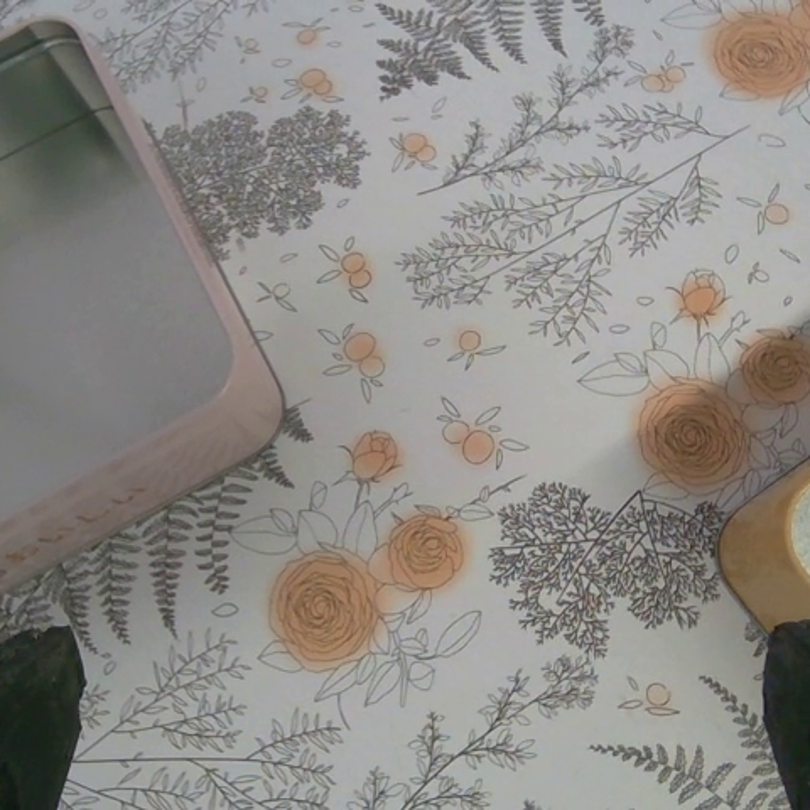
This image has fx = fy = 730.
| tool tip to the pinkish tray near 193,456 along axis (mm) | 148 |
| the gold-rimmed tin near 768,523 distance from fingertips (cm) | 15.0 |
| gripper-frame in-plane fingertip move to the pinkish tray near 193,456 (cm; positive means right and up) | [-7.7, -5.2] |
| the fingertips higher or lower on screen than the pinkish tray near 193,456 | lower |
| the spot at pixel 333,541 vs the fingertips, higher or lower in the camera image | higher |
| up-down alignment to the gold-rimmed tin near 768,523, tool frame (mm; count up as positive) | -47 |
